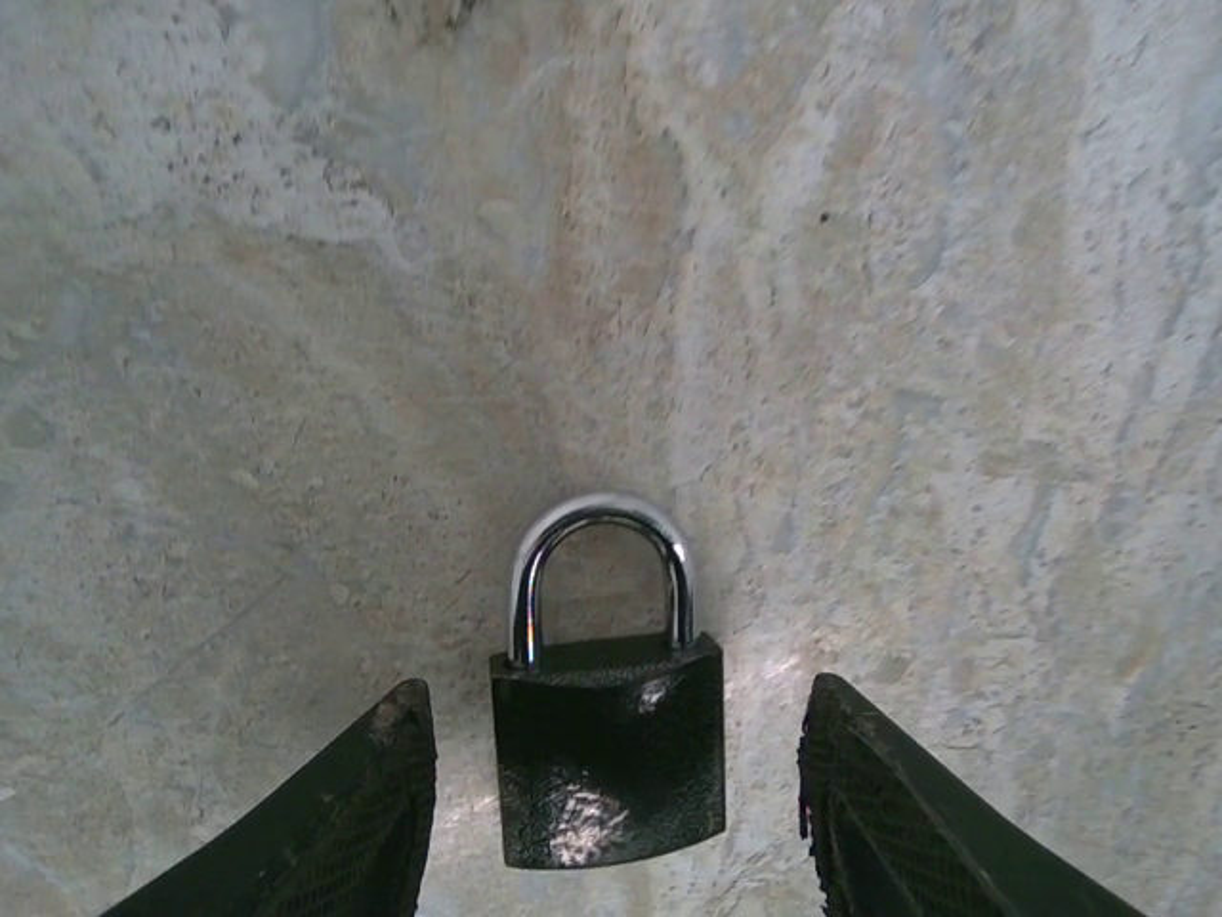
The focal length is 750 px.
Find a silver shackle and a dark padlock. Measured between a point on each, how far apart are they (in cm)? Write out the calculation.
Silver shackle: at (625, 511), depth ≈ 10.4 cm
Dark padlock: at (608, 725), depth ≈ 9.8 cm
Gap across the image ≈ 2.8 cm
Depth gap = 10.4 − 9.8 = 0.6 cm
Total distance = √(gap across the image² + depth gap²) = √(2.8² + 0.6²) = 2.9 cm
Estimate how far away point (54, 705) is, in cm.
9.6
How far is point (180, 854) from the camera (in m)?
0.10
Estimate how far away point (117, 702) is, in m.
0.10
